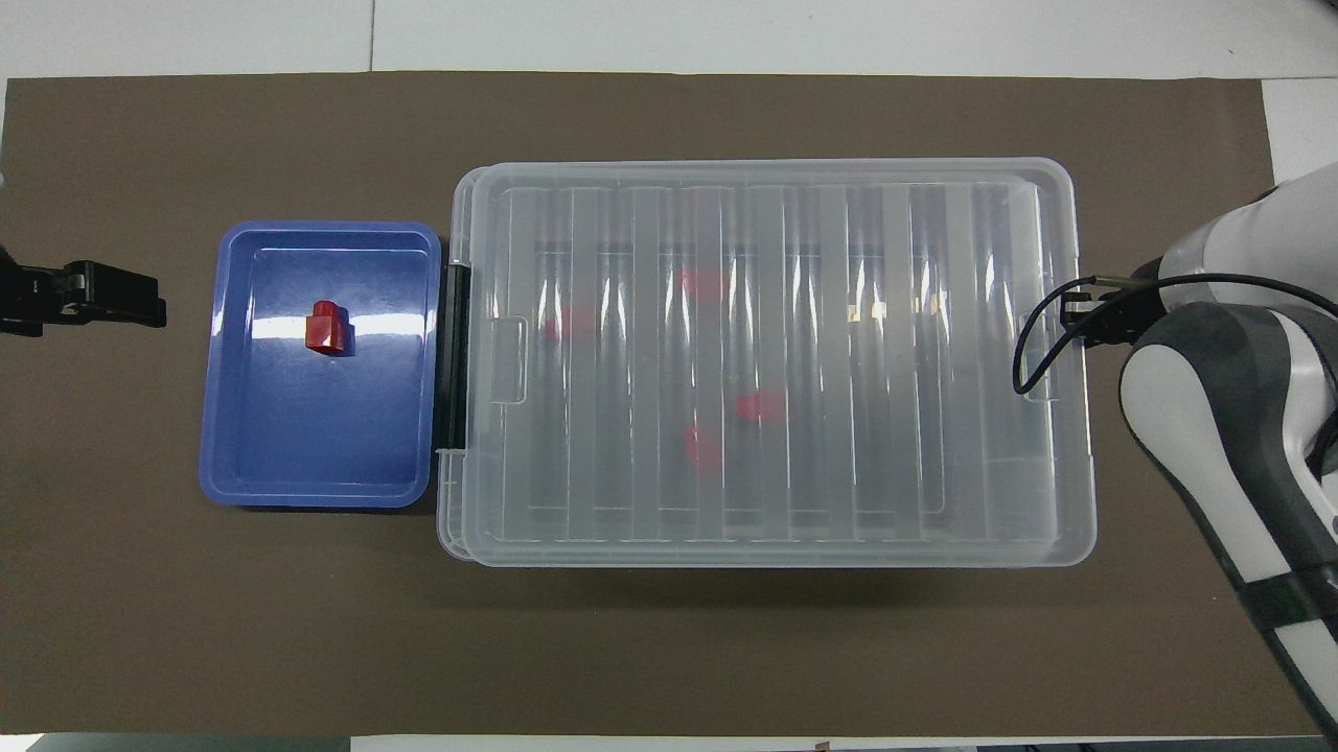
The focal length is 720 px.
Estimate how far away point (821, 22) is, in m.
0.913
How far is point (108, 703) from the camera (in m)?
0.813
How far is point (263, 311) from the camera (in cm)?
86.1
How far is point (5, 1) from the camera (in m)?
0.924
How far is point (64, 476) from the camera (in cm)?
84.5
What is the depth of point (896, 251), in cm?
69.3
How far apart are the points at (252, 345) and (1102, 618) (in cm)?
104.8
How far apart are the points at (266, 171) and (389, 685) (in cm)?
63.6
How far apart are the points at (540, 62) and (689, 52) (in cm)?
18.8
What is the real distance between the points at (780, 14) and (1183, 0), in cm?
51.8
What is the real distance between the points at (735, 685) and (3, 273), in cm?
73.6
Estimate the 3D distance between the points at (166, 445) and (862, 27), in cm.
99.6
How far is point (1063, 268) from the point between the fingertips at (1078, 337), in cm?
7.2
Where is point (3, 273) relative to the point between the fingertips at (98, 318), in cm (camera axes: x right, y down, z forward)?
4.1, -1.6, -12.0
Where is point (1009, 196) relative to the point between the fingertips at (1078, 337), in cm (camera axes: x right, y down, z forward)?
-6.4, -14.0, 0.6
